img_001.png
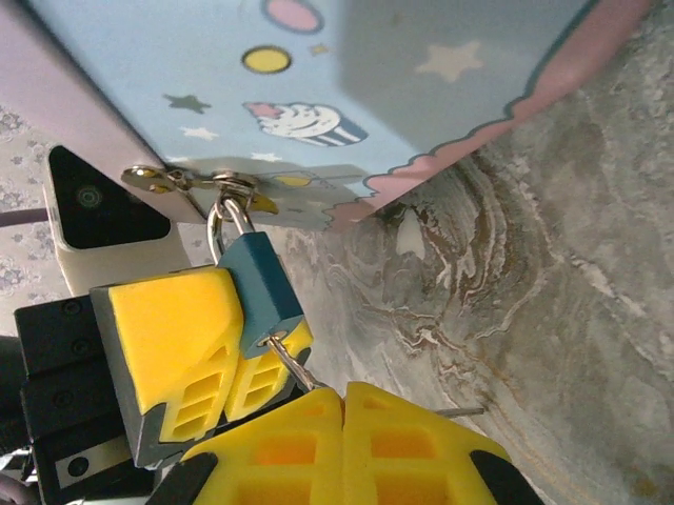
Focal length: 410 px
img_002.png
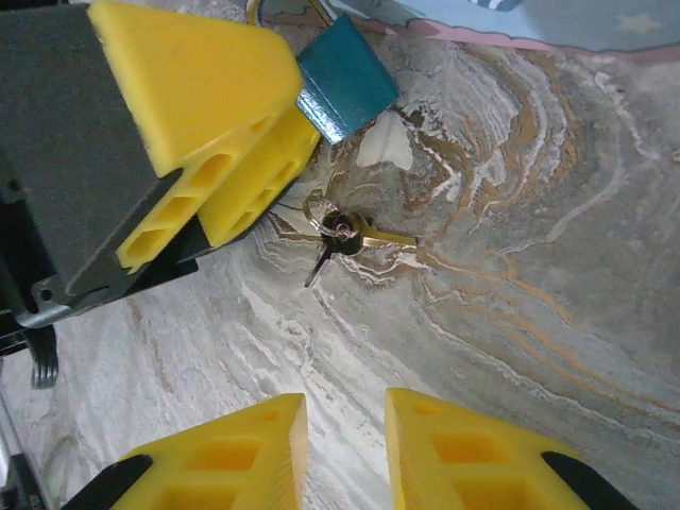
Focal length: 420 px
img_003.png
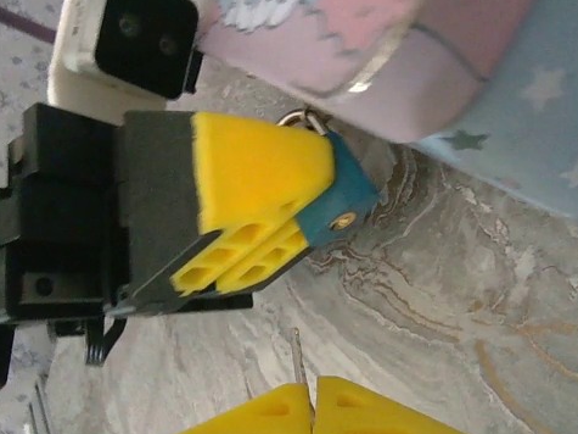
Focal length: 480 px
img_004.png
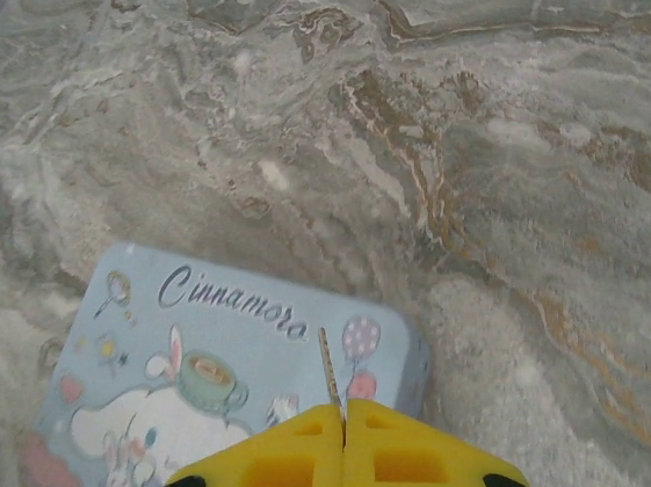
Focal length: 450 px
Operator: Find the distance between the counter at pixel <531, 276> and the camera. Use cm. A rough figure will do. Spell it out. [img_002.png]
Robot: Nine centimetres
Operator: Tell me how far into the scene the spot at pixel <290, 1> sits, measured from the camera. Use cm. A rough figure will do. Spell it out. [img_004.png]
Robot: Thirty-six centimetres
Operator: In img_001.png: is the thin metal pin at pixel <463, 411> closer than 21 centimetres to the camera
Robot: Yes
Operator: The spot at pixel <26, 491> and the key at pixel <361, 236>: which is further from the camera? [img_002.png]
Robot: The spot at pixel <26, 491>
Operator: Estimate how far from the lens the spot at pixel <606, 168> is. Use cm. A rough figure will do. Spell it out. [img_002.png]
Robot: Nine centimetres
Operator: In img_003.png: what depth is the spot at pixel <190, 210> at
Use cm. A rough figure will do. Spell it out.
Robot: Twelve centimetres
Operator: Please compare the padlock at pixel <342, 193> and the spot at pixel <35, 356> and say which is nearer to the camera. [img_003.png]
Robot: The padlock at pixel <342, 193>
